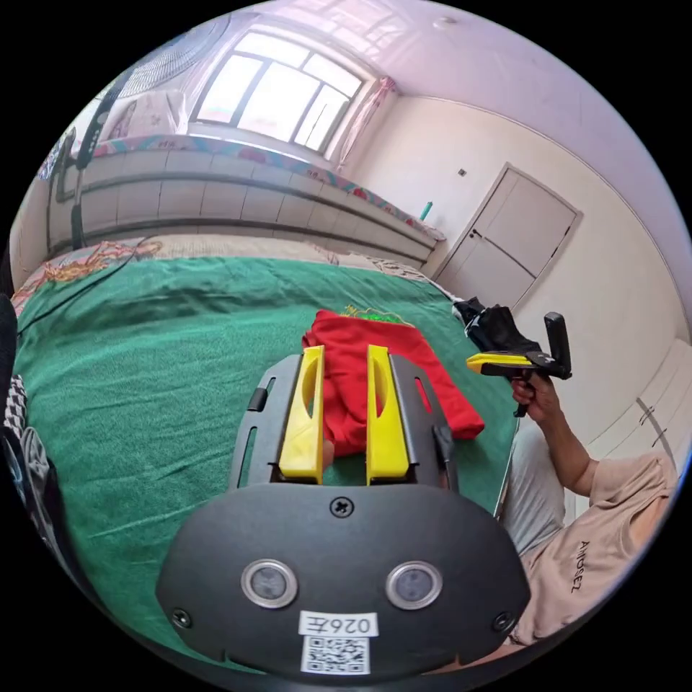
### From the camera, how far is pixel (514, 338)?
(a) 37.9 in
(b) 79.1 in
(a)

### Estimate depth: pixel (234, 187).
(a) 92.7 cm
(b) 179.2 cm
(a)

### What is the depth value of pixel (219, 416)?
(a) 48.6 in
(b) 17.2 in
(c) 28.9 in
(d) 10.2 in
(d)

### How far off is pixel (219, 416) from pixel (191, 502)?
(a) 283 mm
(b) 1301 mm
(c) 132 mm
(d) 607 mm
(c)

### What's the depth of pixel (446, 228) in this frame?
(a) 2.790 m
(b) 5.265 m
(a)

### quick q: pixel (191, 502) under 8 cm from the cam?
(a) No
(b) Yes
(a)

